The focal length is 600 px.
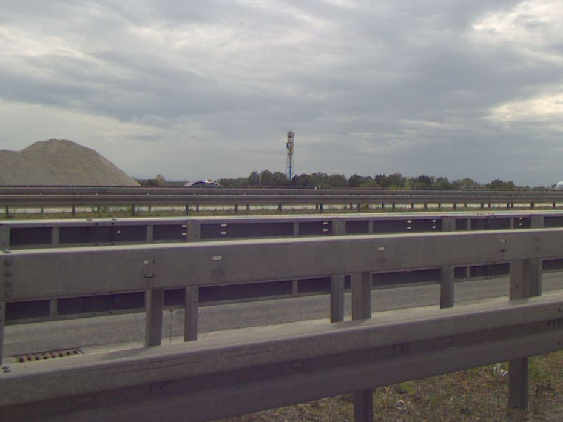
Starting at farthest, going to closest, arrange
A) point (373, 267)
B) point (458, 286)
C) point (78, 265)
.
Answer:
point (78, 265)
point (458, 286)
point (373, 267)

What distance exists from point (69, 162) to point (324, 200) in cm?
5975

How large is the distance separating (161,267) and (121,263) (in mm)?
726

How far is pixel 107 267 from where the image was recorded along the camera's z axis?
29.7 feet

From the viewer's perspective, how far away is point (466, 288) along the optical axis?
322 inches

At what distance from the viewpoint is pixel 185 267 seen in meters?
9.26

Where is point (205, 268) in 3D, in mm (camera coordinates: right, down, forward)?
(-1184, 838, 9280)

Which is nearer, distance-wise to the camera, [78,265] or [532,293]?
[532,293]

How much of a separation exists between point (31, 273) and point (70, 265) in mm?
776

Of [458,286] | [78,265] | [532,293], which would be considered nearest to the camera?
[532,293]

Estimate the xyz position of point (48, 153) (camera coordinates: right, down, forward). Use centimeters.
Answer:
(-3120, -744, 7913)

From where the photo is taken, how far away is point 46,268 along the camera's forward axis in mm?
8765

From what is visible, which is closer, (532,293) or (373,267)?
(373,267)

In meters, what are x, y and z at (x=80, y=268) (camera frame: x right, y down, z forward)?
(-2.97, 0.81, 8.85)

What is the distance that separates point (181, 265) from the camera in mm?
9454

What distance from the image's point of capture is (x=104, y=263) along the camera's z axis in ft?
30.9

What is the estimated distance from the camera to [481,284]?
852 centimetres

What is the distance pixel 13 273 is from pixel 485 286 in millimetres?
6583

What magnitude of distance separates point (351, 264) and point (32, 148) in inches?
3274

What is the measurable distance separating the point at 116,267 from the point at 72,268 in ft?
2.03

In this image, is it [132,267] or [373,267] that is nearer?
[373,267]

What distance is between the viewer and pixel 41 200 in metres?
18.5

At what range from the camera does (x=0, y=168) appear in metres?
73.3
